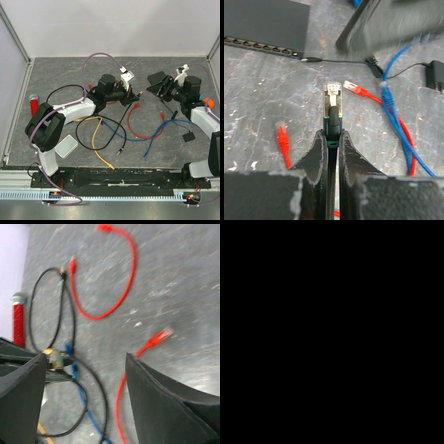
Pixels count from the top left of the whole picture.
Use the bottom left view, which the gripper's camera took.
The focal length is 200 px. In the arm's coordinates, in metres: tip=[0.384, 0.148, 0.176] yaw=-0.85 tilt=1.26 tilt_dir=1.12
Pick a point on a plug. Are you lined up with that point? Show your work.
Plug: at (55, 359)
Going straight down, the gripper lands at: (187, 363)
Offset right in the image ≈ -0.043 m
Offset up in the image ≈ 0.001 m
Image right, in the arm's axes = (cos(yaw), sin(yaw)) = (cos(-0.85), sin(-0.85)) = (0.660, -0.751)
Image up, in the arm's axes = (-sin(yaw), cos(yaw)) = (0.751, 0.660)
Move = offset right × image right + offset up × image up = -0.043 × (0.660, -0.751) + 0.001 × (0.751, 0.660) = (-0.028, 0.033) m
New position = tip + move = (0.384, 0.148) + (-0.028, 0.033) = (0.356, 0.181) m
Length of the move = √((-0.028)² + 0.033²) = 0.043 m
Lined up (within 0.02 m)? 0.043 ≥ 0.02, so no
